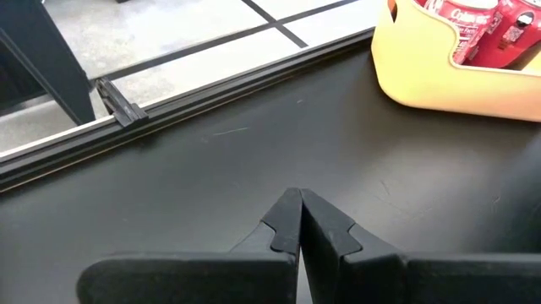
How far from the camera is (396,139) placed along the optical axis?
0.319m

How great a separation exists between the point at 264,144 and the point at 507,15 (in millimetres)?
308

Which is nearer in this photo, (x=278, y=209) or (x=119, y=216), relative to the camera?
(x=278, y=209)

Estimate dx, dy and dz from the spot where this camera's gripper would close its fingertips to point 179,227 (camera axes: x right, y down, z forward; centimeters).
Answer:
(-9.2, 4.5, 12.9)

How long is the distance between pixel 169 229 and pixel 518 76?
38.7cm

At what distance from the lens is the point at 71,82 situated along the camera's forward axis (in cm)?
106.8

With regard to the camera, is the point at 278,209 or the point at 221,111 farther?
the point at 221,111

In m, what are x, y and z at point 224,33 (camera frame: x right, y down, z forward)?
(-0.324, -0.811, 1.819)

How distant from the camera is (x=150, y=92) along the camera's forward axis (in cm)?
143.5

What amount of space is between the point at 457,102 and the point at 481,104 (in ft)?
0.095

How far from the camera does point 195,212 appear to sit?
0.248 metres

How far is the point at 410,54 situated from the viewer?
0.993ft

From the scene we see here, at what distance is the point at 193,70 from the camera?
1.570 metres

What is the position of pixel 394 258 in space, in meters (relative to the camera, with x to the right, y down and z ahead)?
(0.017, 0.014, 0.038)

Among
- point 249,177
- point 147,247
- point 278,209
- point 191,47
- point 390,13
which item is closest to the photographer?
point 278,209

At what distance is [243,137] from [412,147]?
194 millimetres

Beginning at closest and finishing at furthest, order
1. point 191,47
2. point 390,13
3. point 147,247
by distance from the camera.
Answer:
1. point 147,247
2. point 390,13
3. point 191,47

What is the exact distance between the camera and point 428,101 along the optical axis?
32.8 centimetres

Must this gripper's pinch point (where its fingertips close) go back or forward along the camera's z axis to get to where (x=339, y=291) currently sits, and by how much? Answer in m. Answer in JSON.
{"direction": "back", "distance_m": 0.050}

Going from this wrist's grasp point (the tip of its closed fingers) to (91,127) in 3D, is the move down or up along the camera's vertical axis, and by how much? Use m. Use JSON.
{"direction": "up", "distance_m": 0.046}

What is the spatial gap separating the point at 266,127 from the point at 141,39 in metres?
1.757

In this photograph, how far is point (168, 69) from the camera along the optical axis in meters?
1.556

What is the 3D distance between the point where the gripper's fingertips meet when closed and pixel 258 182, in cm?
16.4

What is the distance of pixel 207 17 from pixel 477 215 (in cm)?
205.6

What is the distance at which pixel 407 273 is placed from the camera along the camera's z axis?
3.5cm

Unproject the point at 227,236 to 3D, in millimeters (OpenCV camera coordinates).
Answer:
(-39, 71, 237)

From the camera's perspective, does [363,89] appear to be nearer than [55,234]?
No
